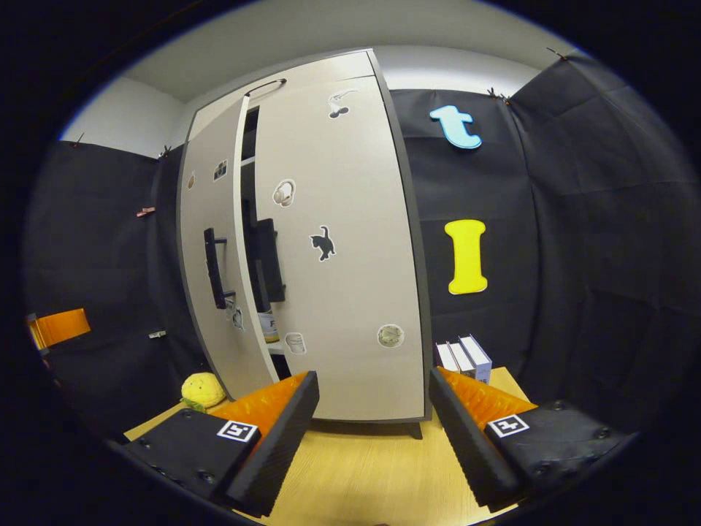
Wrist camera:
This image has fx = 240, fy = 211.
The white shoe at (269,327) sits 47.3 cm from the camera.
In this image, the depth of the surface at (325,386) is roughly 38.9 cm.
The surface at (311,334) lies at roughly 37.6 cm from the camera.
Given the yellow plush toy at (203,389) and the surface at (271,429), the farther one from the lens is the yellow plush toy at (203,389).
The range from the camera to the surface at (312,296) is 36.7 cm.
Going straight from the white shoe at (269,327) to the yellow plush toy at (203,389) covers 46.8 cm.
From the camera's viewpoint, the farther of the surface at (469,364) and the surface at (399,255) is the surface at (469,364).
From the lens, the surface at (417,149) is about 74.2 cm away.
